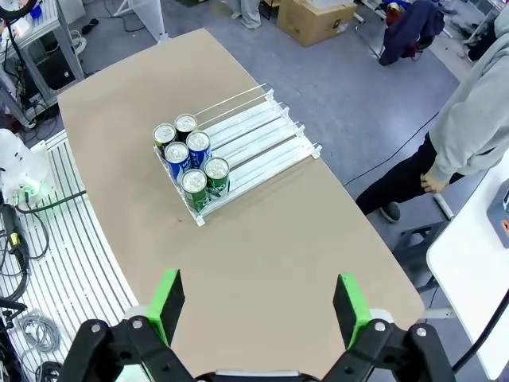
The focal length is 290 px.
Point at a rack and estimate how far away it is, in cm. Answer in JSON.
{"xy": [260, 142], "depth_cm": 76.5}
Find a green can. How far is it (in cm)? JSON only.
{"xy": [195, 178], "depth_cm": 56.4}
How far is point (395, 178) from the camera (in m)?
1.16
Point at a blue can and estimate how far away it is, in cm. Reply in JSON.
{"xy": [199, 141], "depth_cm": 59.6}
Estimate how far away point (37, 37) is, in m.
1.13
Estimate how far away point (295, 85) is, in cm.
200.9
